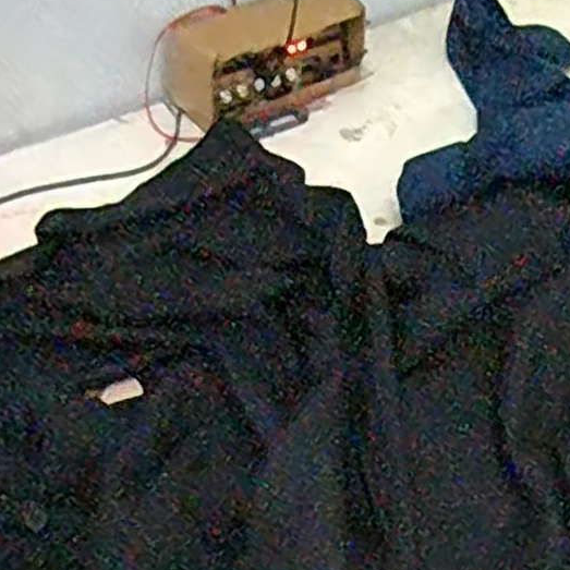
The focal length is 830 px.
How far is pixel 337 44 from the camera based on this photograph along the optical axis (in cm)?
81.1

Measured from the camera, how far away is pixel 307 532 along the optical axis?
1.638ft

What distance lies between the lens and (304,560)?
1.598 ft

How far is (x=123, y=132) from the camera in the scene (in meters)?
0.766

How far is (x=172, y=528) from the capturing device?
1.643 ft

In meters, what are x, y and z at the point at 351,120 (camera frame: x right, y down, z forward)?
(0.064, -0.153, 0.789)

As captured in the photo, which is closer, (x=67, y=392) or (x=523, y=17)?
(x=67, y=392)

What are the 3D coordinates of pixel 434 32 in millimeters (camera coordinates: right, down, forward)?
(161, -269, 900)

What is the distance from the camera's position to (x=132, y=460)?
20.74 inches

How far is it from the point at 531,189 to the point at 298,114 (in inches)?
11.08

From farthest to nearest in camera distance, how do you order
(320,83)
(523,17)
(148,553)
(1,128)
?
1. (523,17)
2. (320,83)
3. (1,128)
4. (148,553)

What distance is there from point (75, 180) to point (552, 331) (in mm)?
414

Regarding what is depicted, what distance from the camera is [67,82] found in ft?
2.427

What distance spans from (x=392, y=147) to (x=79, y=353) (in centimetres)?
35.2

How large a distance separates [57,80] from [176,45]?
0.105 metres

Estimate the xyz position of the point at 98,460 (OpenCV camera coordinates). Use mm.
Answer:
(-117, 111, 524)

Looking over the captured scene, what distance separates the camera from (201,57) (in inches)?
28.83

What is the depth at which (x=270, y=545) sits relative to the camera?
495mm

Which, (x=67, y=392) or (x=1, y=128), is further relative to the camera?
(x=1, y=128)

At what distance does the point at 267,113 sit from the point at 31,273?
28.3 centimetres

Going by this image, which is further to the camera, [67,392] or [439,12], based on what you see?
[439,12]

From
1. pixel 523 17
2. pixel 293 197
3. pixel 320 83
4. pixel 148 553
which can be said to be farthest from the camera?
pixel 523 17

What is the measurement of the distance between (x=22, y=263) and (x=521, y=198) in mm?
364
